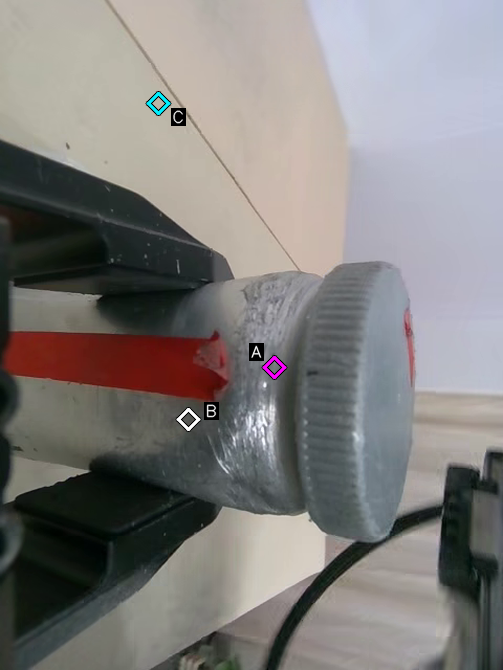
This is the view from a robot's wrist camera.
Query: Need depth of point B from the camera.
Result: approx. 6.2cm
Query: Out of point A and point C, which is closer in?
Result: point A
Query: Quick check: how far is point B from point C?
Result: approx. 26.4cm
